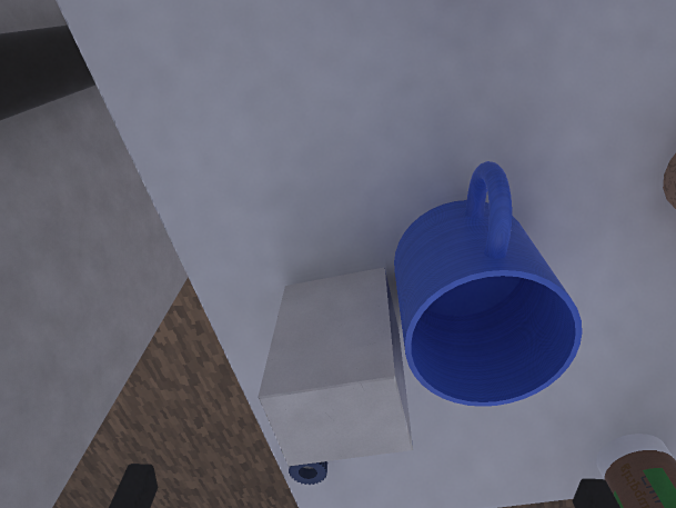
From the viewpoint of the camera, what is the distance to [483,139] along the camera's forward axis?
265mm

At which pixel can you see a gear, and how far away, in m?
(309,474), 0.403 m

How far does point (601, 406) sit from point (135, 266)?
2.421 feet

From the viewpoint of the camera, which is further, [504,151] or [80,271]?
[80,271]

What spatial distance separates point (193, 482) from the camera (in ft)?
5.63

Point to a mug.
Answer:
(487, 316)

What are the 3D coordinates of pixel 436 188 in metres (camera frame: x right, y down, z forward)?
(0.058, -0.038, 0.280)

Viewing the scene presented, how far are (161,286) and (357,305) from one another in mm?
721

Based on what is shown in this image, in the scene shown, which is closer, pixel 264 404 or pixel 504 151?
pixel 264 404

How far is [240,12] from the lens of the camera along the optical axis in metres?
0.24

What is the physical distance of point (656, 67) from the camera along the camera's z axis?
244mm

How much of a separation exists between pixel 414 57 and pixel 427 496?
360 mm

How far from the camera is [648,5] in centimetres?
23.0

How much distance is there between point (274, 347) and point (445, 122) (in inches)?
6.09

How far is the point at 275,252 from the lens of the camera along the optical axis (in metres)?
0.30

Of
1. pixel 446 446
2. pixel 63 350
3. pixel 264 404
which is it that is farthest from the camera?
pixel 63 350

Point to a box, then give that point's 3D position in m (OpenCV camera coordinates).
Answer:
(336,371), at (-0.001, 0.057, 0.233)

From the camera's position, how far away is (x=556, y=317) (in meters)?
0.25

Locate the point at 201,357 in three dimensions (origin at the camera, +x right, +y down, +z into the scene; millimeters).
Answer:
(-408, 308, 1425)

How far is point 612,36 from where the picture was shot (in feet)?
0.78
